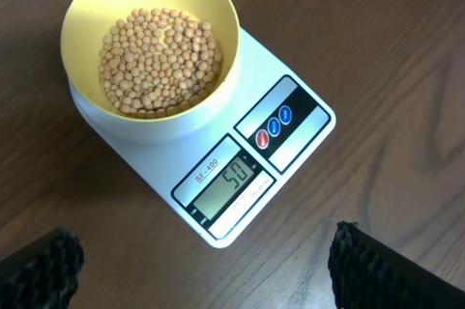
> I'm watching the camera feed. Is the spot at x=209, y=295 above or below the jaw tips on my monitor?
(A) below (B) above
A
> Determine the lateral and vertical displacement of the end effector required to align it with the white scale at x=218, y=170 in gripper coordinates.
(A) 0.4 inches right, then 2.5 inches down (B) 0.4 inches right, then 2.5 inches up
A
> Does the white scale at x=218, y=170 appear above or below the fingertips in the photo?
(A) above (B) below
A
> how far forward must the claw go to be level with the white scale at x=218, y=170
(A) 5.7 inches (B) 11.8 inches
A
